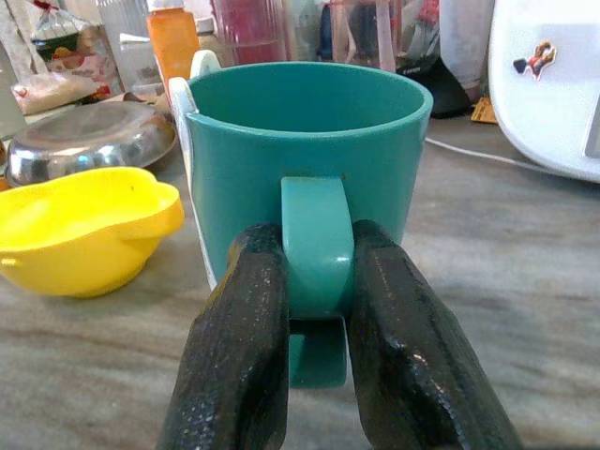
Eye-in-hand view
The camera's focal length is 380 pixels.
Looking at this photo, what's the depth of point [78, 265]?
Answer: 21.5cm
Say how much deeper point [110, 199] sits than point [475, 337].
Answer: 10.3cm
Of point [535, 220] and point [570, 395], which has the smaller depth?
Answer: point [570, 395]
